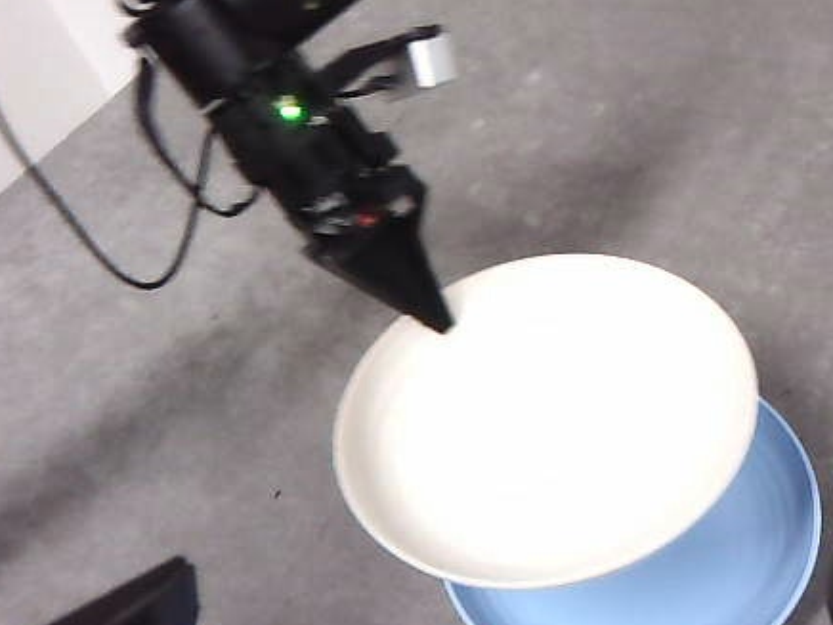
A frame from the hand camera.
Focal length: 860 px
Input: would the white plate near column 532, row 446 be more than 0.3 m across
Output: no
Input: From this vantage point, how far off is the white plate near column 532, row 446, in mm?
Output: 413
